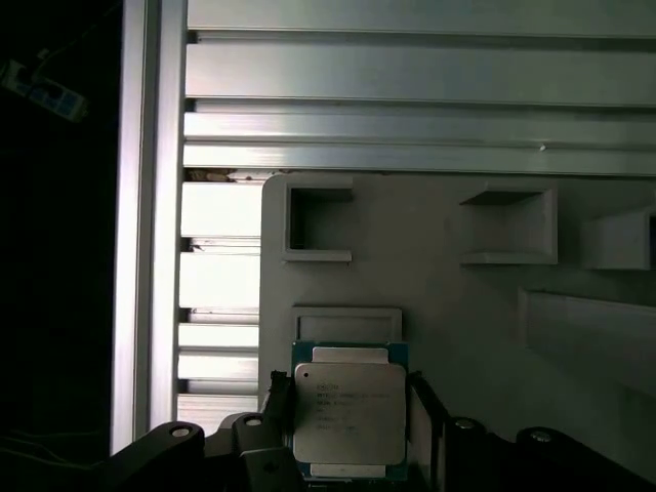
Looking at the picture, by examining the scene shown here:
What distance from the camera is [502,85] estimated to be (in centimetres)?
22.9

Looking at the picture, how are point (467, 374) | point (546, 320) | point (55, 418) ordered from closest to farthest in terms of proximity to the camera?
point (546, 320)
point (467, 374)
point (55, 418)

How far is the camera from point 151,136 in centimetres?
23.1

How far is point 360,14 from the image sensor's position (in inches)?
9.08

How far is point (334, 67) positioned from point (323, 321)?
0.467ft

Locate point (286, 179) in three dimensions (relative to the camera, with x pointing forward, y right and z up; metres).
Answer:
(0.184, -0.018, 0.033)

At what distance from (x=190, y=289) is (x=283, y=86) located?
126mm

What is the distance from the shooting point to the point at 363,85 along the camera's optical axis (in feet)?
0.75

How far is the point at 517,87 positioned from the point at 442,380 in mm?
170

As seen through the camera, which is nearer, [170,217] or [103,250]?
[170,217]

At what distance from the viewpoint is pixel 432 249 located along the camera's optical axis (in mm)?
221

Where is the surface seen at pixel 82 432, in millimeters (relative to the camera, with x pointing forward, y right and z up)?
(1061, -643, -471)

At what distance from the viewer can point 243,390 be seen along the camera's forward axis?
0.23 meters

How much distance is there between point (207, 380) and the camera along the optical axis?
8.99 inches

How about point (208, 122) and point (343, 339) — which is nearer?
point (343, 339)

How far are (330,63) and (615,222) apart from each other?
0.562 ft

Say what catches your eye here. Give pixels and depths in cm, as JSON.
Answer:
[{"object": "cpu", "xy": [349, 413], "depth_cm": 15.0}, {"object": "grey fixture plate", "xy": [461, 339], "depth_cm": 21.9}]

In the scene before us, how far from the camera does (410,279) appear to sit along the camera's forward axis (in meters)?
0.22
